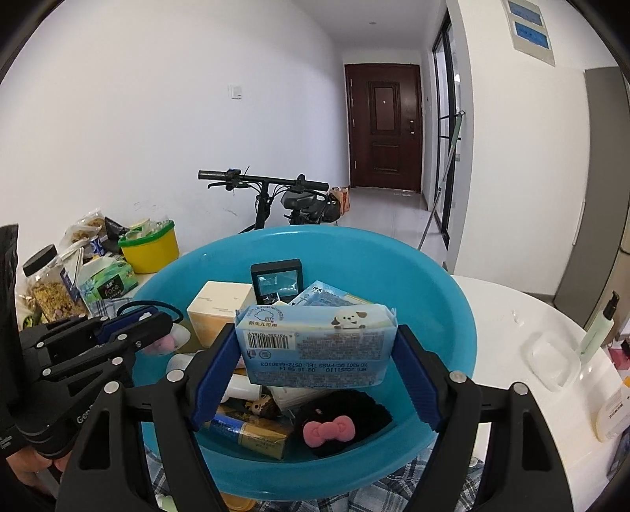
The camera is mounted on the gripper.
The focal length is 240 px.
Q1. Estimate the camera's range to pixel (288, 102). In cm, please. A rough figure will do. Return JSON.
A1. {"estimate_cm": 158}

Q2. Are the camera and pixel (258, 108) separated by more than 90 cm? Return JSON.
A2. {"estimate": true}

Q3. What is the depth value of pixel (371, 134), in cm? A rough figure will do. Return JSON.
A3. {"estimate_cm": 338}

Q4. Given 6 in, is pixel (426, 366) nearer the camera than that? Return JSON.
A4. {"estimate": true}

